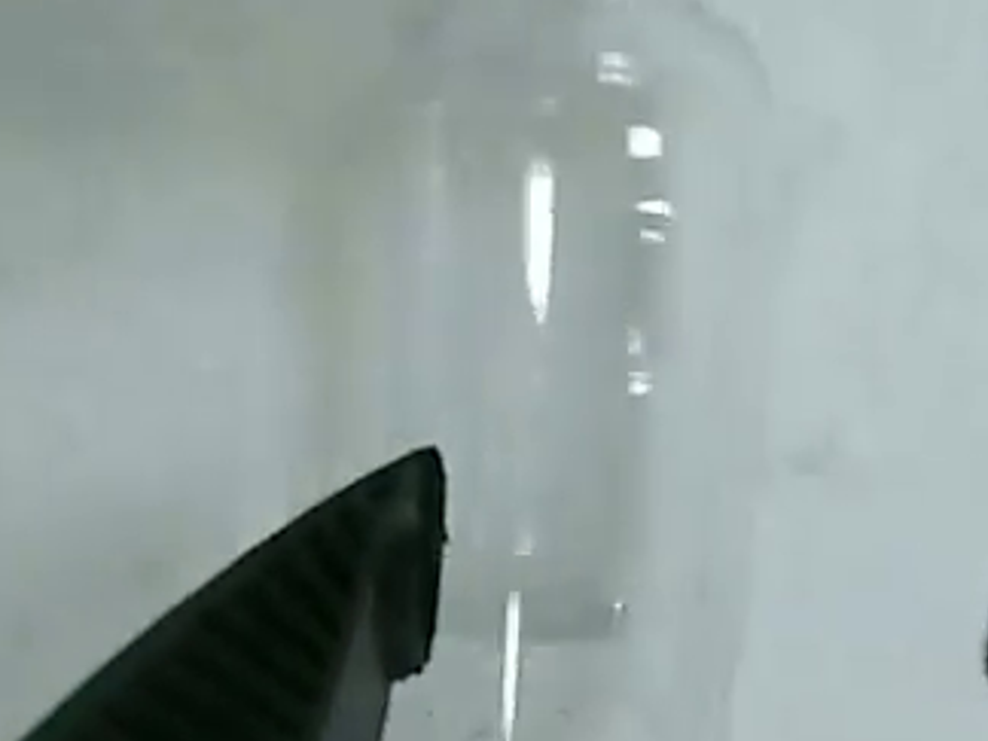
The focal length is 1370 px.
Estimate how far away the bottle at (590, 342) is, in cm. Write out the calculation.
Real size ~ 4.7 cm
Edges: (396, 330), (761, 353)
Size in pixels = sqrt((761 - 396)**2 + (353 - 330)**2) = 366 px
Distance from the camera = focal length * real size / size in pixels = 1370 * 4.7 / 366 = 17.6 cm
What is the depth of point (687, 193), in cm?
17.0
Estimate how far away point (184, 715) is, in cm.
10.0
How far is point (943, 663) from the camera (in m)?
0.20
